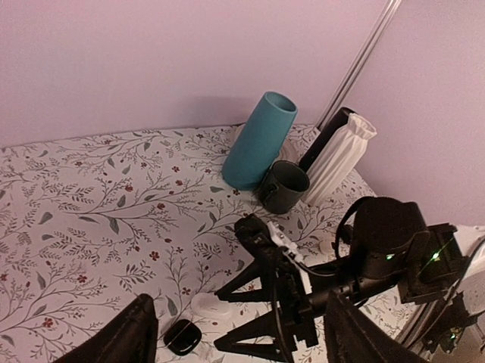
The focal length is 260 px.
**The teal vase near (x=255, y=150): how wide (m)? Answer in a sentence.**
For the teal vase near (x=255, y=150), the width is 0.086 meters.

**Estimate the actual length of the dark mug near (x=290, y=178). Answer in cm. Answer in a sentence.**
Lengthwise, the dark mug near (x=290, y=178) comes in at around 11.9 centimeters.

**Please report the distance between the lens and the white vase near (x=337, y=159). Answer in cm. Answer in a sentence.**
The range from the camera to the white vase near (x=337, y=159) is 52.7 centimeters.

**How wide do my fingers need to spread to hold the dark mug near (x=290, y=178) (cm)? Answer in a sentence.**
For the dark mug near (x=290, y=178), the width is 8.5 centimeters.

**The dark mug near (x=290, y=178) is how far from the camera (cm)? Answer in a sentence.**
In camera coordinates, the dark mug near (x=290, y=178) has a depth of 57.0 centimeters.

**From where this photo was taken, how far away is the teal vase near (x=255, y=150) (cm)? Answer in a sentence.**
Measured from the camera, the teal vase near (x=255, y=150) is 50.0 centimeters away.

